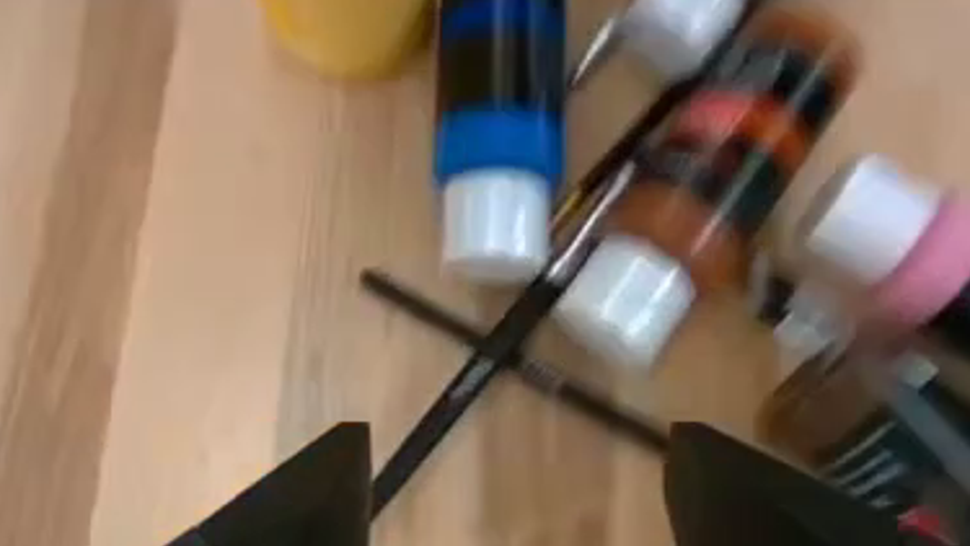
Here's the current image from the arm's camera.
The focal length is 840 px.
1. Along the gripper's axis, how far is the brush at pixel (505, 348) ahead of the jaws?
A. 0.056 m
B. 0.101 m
B.
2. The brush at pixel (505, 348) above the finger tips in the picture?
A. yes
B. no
A.
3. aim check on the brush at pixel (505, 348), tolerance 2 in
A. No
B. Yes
B.
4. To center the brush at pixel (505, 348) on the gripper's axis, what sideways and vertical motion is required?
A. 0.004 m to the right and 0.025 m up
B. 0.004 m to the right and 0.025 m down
B.
